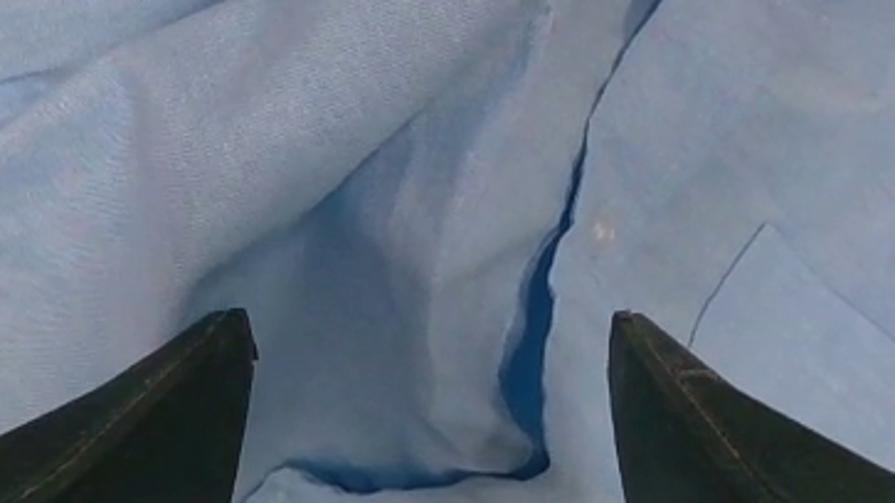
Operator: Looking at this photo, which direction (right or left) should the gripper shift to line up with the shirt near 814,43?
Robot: right
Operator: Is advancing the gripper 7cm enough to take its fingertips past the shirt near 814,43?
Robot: no
